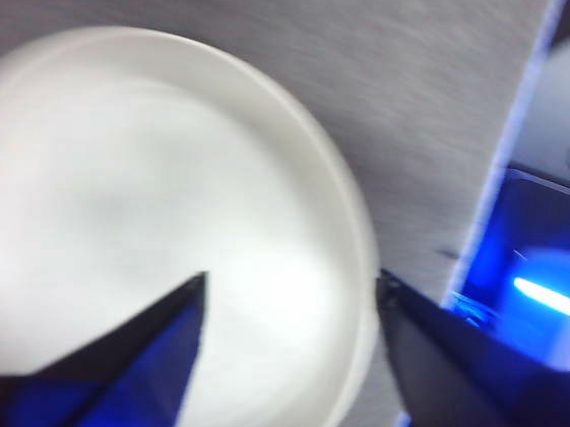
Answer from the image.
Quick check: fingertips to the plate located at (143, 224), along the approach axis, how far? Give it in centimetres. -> 8 centimetres.
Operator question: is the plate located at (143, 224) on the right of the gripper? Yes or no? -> No.
